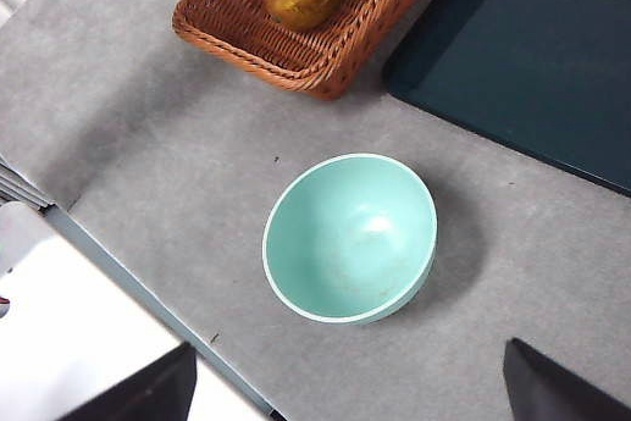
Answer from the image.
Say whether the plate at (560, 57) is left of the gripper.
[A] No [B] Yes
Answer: [A] No
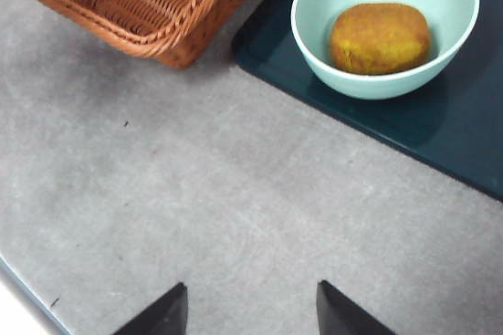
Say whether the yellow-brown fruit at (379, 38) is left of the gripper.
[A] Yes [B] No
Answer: [B] No
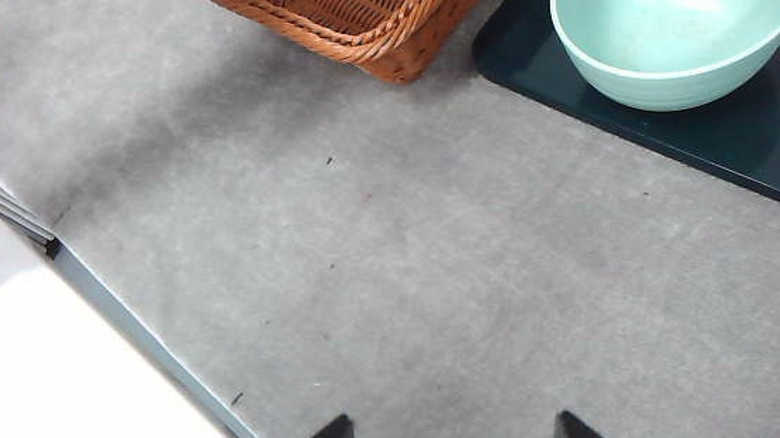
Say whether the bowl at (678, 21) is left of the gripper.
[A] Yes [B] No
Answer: [B] No
